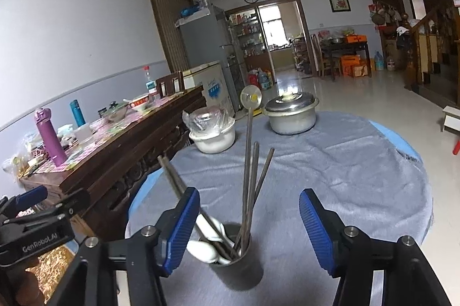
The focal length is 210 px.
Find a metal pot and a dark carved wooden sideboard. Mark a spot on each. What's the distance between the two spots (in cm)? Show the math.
Metal pot: at (291, 113), depth ≈ 68.0 cm
Dark carved wooden sideboard: at (113, 173), depth ≈ 53.3 cm
Gap in the image plane ≈ 59.7 cm
Depth gap = 68.0 - 53.3 = 14.7 cm
Total distance = √(gap in the image plane² + depth gap²) = √(59.7² + 14.7²) = 61.5 cm
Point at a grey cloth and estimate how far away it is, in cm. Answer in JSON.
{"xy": [378, 190], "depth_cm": 37.9}
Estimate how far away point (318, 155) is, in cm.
56.7
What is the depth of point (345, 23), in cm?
383.0
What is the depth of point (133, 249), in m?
0.064
